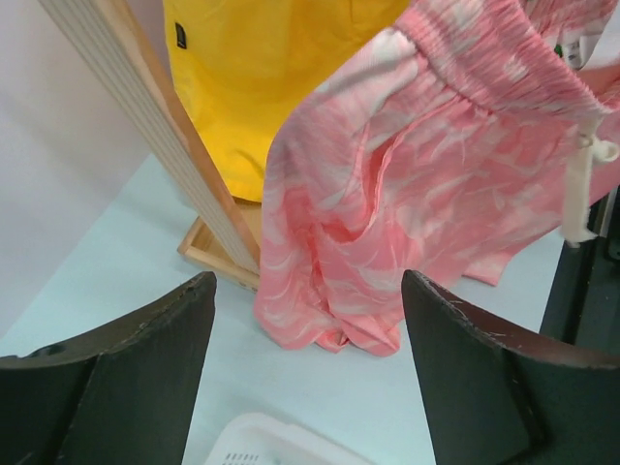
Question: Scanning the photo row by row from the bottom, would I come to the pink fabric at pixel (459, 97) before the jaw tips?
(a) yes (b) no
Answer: (b)

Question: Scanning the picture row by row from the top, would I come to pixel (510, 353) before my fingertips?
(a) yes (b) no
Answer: (b)

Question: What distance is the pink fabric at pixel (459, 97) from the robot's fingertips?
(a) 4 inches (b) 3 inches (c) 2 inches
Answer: (a)

